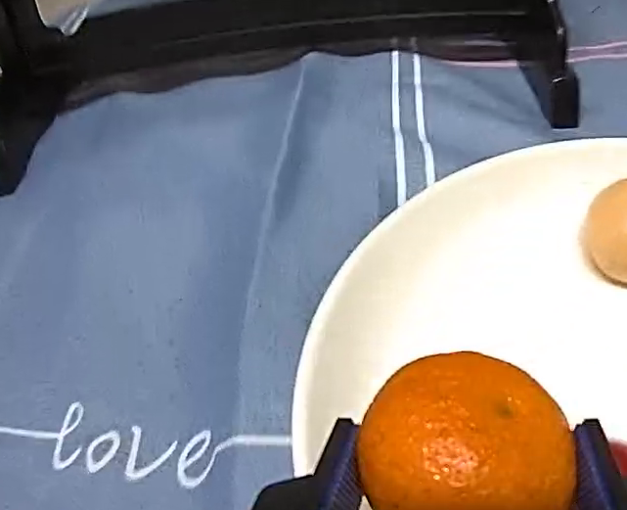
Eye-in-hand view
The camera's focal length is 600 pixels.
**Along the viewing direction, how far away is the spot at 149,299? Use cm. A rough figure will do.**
24 cm.

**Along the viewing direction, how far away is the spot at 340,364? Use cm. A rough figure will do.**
18 cm.

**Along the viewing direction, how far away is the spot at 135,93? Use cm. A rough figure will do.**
39 cm.

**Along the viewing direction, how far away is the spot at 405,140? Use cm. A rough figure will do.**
30 cm.

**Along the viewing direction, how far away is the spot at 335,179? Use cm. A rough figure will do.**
27 cm.

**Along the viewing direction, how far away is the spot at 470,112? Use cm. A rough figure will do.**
32 cm.

